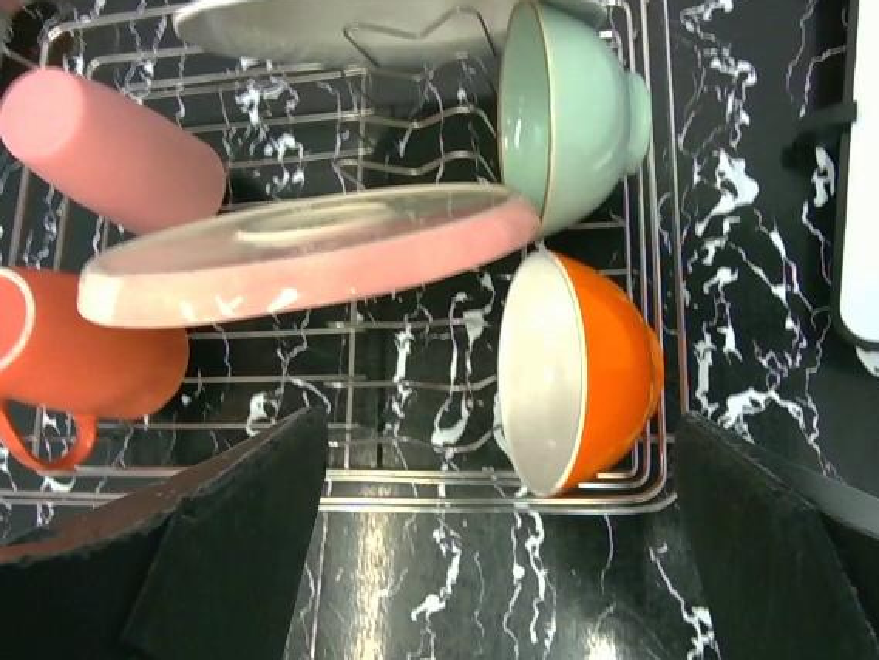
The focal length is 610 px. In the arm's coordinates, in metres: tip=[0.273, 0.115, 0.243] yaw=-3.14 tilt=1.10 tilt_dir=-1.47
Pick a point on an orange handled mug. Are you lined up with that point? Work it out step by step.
Orange handled mug: at (70, 364)
Going straight down, the gripper lands at: (554, 453)
Gap right in the image ≈ -0.255 m
Gap up in the image ≈ 0.050 m
Image right, in the arm's axes = (cos(yaw), sin(yaw)) = (cos(-3.14), sin(-3.14)) = (-1.000, -0.002)
Image up, in the arm's axes = (-sin(yaw), cos(yaw)) = (0.002, -1.000)
Move = gap right × image right + gap up × image up = -0.255 × (-1.000, -0.002) + 0.050 × (0.002, -1.000) = (0.255, -0.049) m
Goal = tip + move = (0.273, 0.115) + (0.255, -0.049) = (0.528, 0.066) m
Distance to move = √(0.255² + (-0.049)²) = 0.260 m
Lined up (within 0.02 m)? 0.260 ≥ 0.02, so no
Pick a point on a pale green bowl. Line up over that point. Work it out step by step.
Pale green bowl: at (575, 115)
Going straight down, the gripper lands at: (554, 453)
Gap right in the image ≈ 0.018 m
Gap up in the image ≈ 0.149 m
Image right, in the arm's axes = (cos(yaw), sin(yaw)) = (cos(-3.14), sin(-3.14)) = (-1.000, -0.002)
Image up, in the arm's axes = (-sin(yaw), cos(yaw)) = (0.002, -1.000)
Move = gap right × image right + gap up × image up = 0.018 × (-1.000, -0.002) + 0.149 × (0.002, -1.000) = (-0.018, -0.149) m
Goal = tip + move = (0.273, 0.115) + (-0.018, -0.149) = (0.255, -0.034) m
Distance to move = √((-0.018)² + (-0.149)²) = 0.150 m
Lined up already (within 0.02 m)? 0.150 ≥ 0.02, so no
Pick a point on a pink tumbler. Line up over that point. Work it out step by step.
Pink tumbler: at (115, 155)
Going straight down, the gripper lands at: (554, 453)
Gap right in the image ≈ -0.236 m
Gap up in the image ≈ 0.165 m
Image right, in the arm's axes = (cos(yaw), sin(yaw)) = (cos(-3.14), sin(-3.14)) = (-1.000, -0.002)
Image up, in the arm's axes = (-sin(yaw), cos(yaw)) = (0.002, -1.000)
Move = gap right × image right + gap up × image up = -0.236 × (-1.000, -0.002) + 0.165 × (0.002, -1.000) = (0.236, -0.165) m
Goal = tip + move = (0.273, 0.115) + (0.236, -0.165) = (0.509, -0.050) m
Distance to move = √(0.236² + (-0.165)²) = 0.288 m
Lined up already (within 0.02 m)? 0.288 ≥ 0.02, so no
